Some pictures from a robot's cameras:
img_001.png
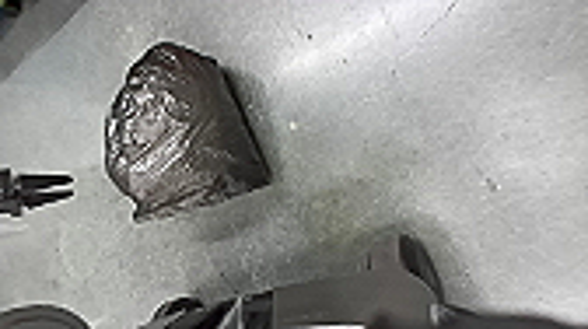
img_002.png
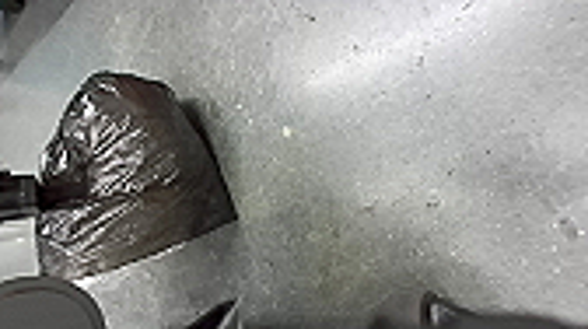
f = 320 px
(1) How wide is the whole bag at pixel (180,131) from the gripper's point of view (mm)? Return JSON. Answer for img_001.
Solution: {"result_mm": 266}
